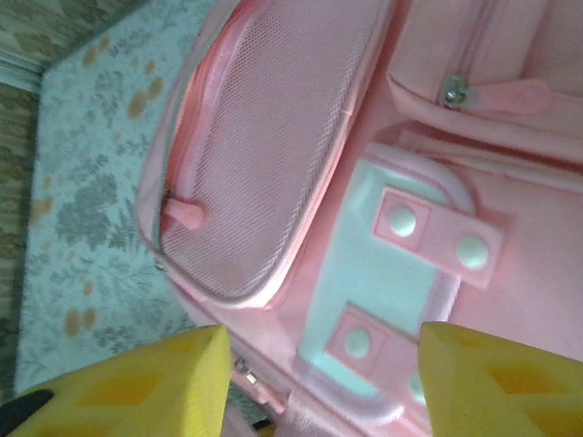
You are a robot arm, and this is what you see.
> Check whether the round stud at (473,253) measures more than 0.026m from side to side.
no
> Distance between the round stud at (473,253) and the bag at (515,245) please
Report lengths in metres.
0.017
